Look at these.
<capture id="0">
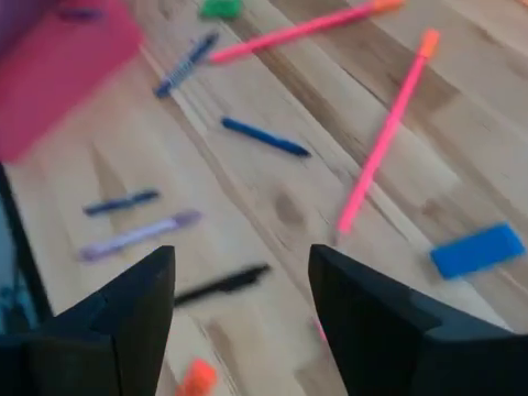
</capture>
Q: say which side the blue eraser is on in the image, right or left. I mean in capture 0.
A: Right
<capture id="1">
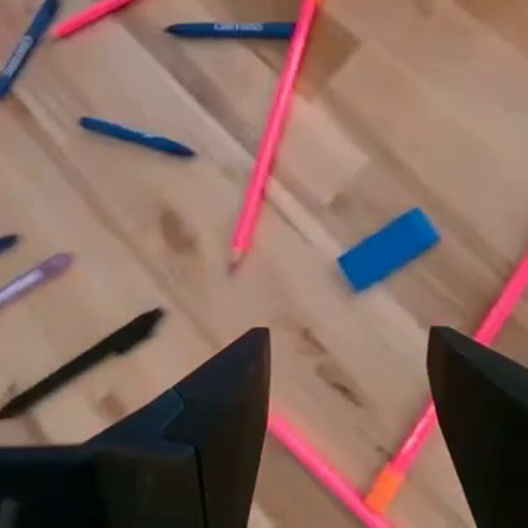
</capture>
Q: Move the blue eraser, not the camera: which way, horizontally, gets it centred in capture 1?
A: Left
